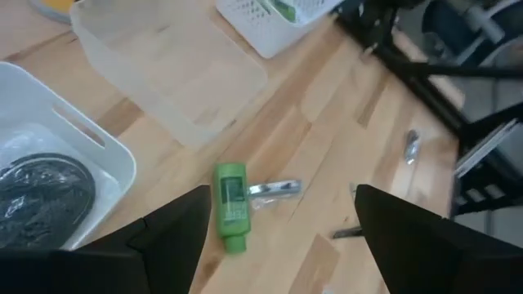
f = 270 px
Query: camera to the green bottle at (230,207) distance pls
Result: roughly 0.287 m
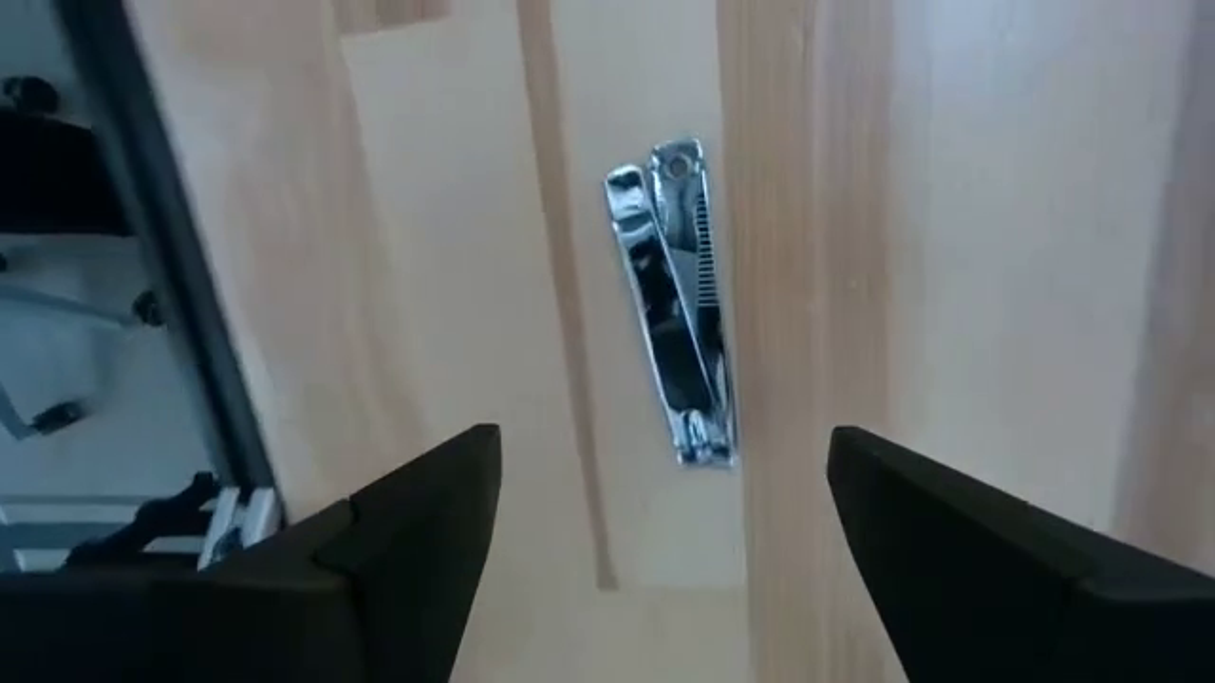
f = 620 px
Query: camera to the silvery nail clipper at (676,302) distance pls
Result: roughly 0.152 m
